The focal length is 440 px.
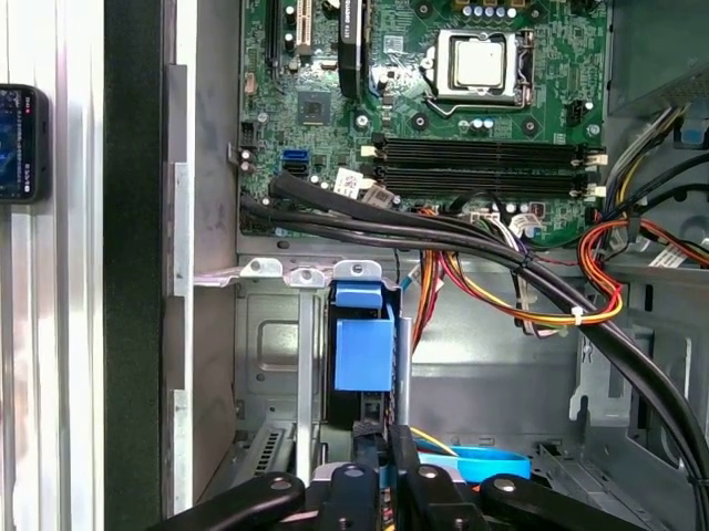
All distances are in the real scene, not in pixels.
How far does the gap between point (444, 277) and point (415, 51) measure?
0.158 meters

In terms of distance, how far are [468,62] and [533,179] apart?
0.296ft

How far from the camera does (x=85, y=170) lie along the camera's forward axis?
310 millimetres

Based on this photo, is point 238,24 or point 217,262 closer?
point 217,262

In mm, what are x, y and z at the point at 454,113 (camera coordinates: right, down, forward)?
(68, -107, 297)

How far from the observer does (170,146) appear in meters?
0.144

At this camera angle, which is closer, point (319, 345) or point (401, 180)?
point (319, 345)

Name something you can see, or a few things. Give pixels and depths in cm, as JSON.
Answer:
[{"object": "disk", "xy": [362, 352], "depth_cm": 15.9}]

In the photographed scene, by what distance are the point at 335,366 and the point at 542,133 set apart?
0.233 metres

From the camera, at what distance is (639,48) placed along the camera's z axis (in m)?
0.280

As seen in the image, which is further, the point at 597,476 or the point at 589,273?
the point at 597,476

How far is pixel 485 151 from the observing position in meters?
0.294

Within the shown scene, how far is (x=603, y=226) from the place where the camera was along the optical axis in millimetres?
273

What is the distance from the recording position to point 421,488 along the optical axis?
0.098 meters

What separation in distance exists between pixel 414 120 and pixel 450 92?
0.097ft

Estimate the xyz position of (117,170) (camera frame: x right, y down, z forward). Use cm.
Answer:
(-7.6, -3.2, 13.9)

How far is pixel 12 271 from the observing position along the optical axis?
315 mm

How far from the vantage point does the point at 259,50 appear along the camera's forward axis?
0.963 ft
